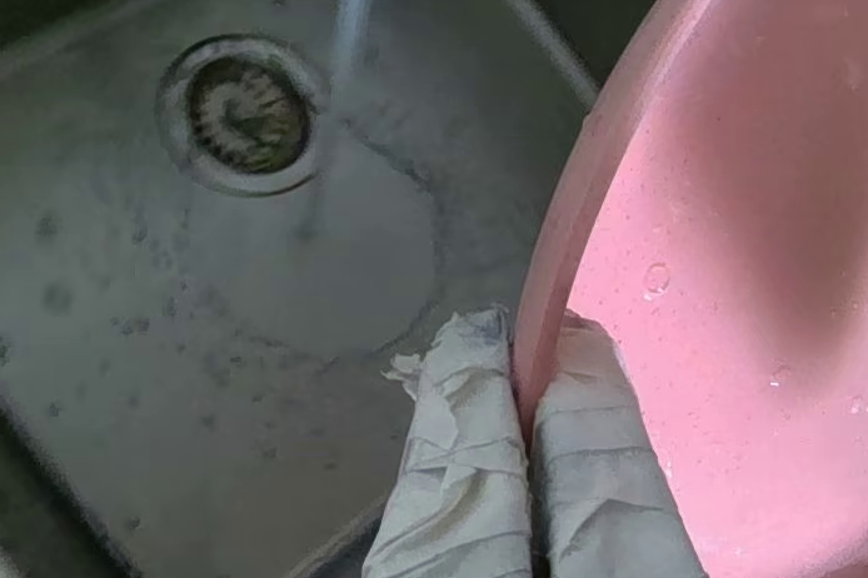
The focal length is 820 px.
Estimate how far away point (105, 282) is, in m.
0.513
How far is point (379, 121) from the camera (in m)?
0.610
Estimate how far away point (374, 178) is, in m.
0.599
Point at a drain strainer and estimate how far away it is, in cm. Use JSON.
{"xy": [244, 89], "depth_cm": 57.7}
